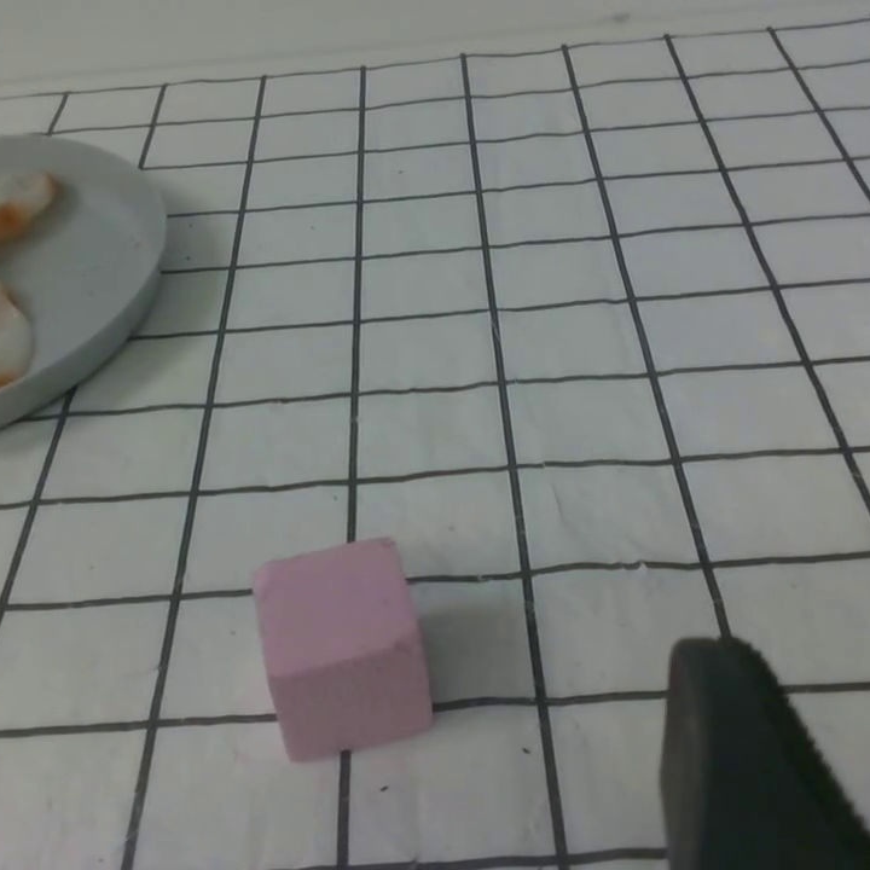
Q1. How broad is the pink cube?
A: 2.4 in B: 0.7 in C: 1.3 in D: 0.4 in
A1. C

Q2. How much distance separates the camera from the pink cube?
A: 5.6 in B: 9.8 in
A2. B

